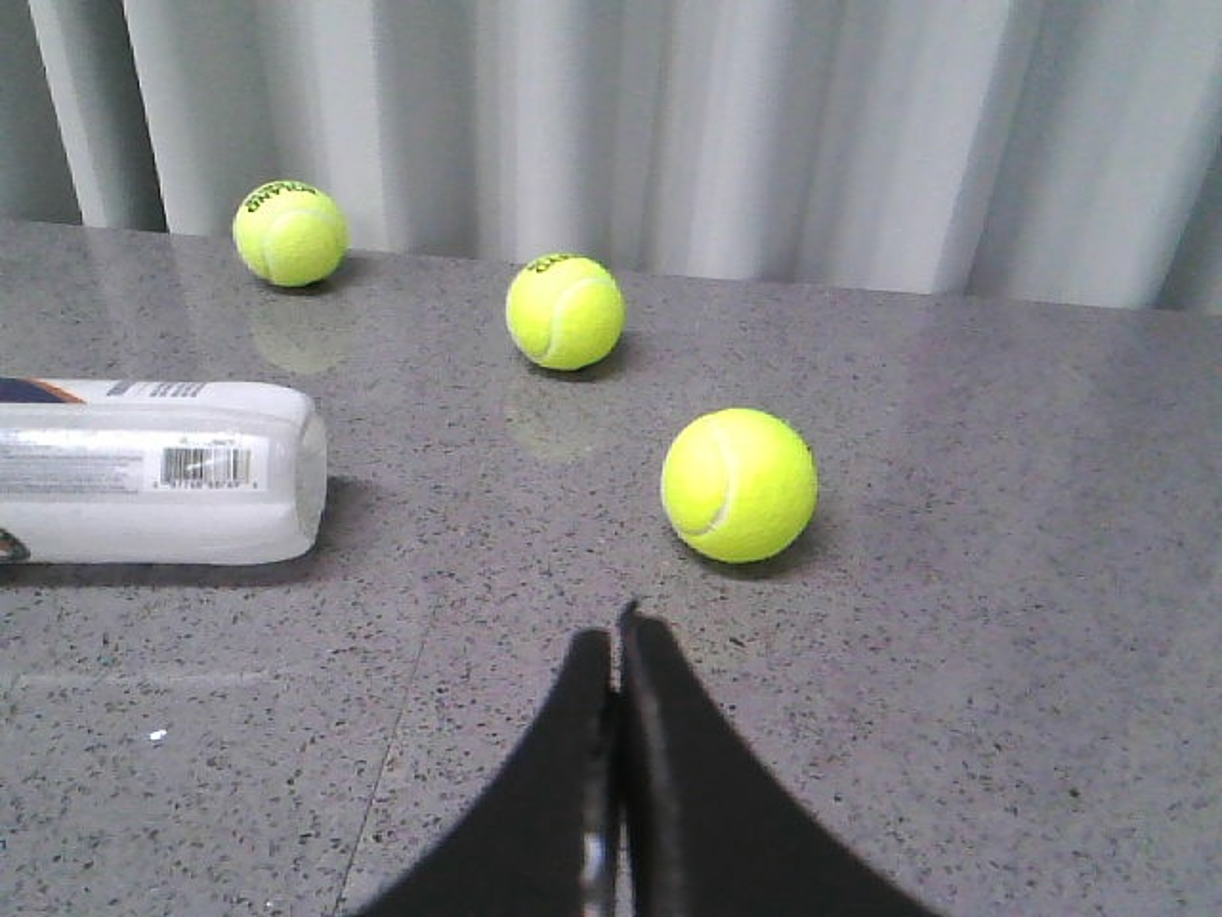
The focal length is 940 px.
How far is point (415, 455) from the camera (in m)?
0.470
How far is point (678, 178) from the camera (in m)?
0.660
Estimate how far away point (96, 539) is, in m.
0.369
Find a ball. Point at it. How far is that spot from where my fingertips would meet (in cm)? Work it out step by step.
Where the fingertips would meet: pixel (629, 694), depth ≈ 11.7 cm
Ball: pixel (737, 482), depth ≈ 37.8 cm
Forward = object depth − fingertip depth = 37.8 − 11.7 = 26.1 cm
Right of the fingertips ≈ 5.0 cm
Down from the fingertips ≈ -1.3 cm
Distance = √(forward² + right² + down²) = √(26.1² + 5.0² + (-1.3)²) = 26.6 cm
